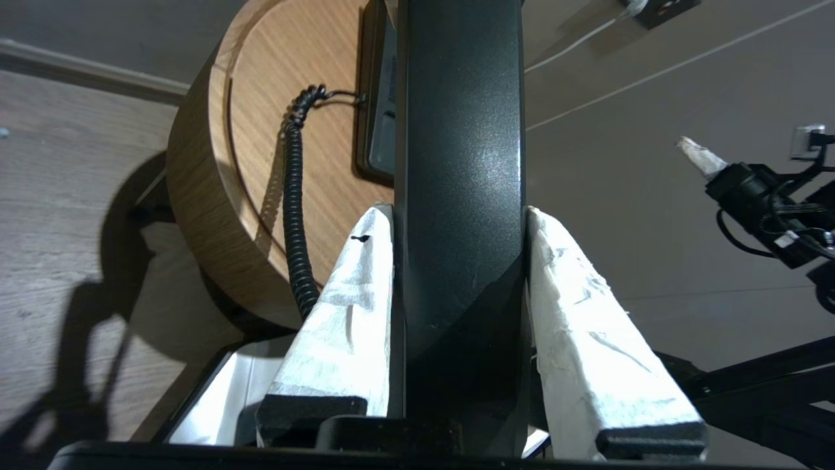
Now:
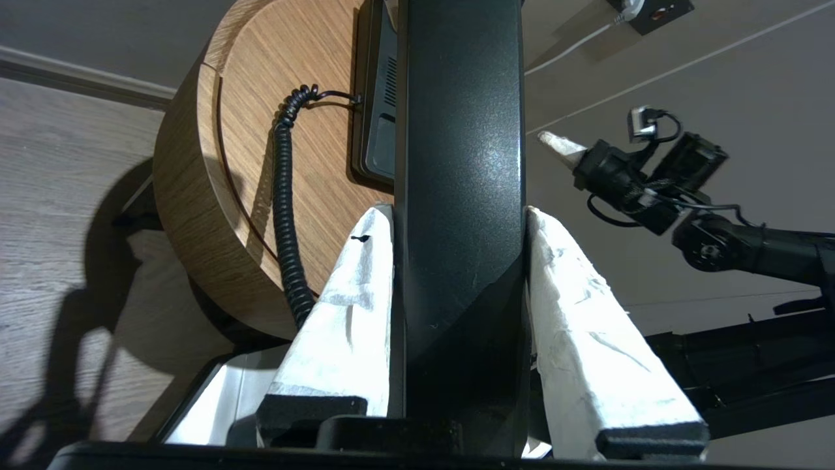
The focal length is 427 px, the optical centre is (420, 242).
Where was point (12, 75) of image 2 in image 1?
[30, 72]
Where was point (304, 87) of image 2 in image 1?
[311, 87]
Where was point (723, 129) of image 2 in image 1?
[729, 124]
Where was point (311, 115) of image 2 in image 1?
[318, 114]
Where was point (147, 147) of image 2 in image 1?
[159, 141]
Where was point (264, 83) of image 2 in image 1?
[272, 83]
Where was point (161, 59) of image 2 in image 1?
[172, 55]
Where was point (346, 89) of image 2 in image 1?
[351, 87]
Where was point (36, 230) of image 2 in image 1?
[54, 222]
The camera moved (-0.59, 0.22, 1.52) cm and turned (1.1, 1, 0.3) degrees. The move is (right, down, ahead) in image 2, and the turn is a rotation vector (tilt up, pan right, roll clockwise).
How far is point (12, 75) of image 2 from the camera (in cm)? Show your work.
In image 1: (30, 72)
Lens distortion: small
With the camera's turn undone = (30, 72) rotated by (-1.1, -1, -0.3) degrees = (18, 81)
Disparity in x = 18 - 12 = 6 px, too small to triangulate
Depth by eye ≈ 67.2 cm
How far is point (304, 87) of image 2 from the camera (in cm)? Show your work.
In image 1: (311, 87)
Lens distortion: small
With the camera's turn undone = (311, 87) rotated by (-1.1, -1, -0.3) degrees = (303, 96)
Disparity in y = 96 - 87 = 9 px, too small to triangulate
Depth by eye ≈ 38.8 cm
